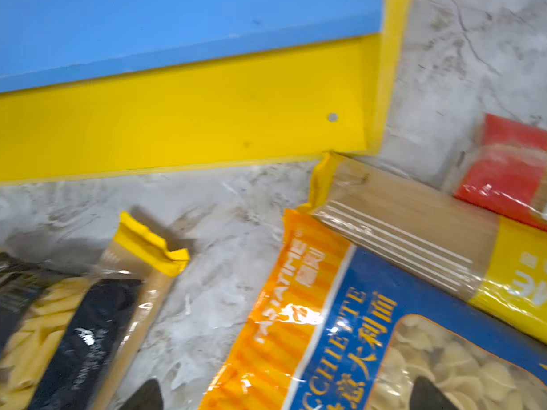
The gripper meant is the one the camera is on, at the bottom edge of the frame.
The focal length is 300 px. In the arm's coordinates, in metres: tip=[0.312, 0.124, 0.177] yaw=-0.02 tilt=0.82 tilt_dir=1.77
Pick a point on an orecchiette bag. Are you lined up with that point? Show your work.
Orecchiette bag: pixel (327, 352)
Spot straight below the gripper: (321, 360)
Gap right in the image ≈ 0.005 m
Gap up in the image ≈ 0.005 m
Image right, in the arm's axes = (cos(yaw), sin(yaw)) = (cos(-0.02), sin(-0.02)) = (1.000, -0.020)
Image up, in the arm's axes = (-sin(yaw), cos(yaw)) = (0.020, 1.000)
Move = gap right × image right + gap up × image up = 0.005 × (1.000, -0.020) + 0.005 × (0.020, 1.000) = (0.005, 0.005) m
New position = tip + move = (0.312, 0.124) + (0.005, 0.005) = (0.317, 0.129) m
Distance to move = √(0.005² + 0.005²) = 0.007 m
Lined up (within 0.02 m)? 0.007 < 0.02, so yes
